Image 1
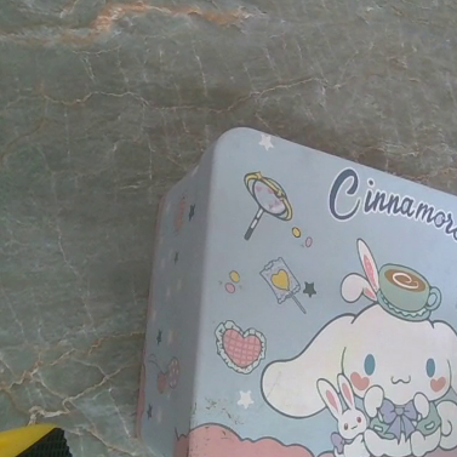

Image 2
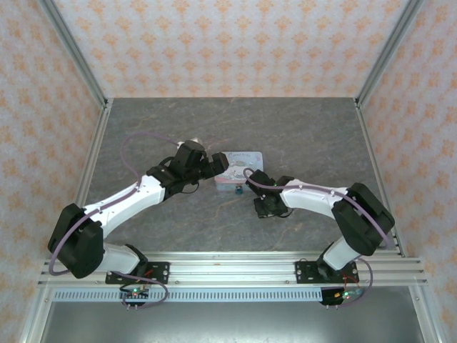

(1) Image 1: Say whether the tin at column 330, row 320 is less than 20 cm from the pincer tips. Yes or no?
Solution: yes
